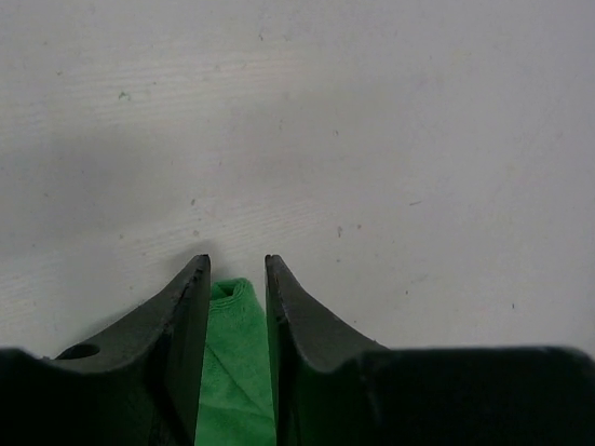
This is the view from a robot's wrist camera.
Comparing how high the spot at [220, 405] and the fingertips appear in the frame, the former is lower.
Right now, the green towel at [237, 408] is 16.4 cm from the gripper tips.
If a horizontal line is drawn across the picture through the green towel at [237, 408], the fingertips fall above it.
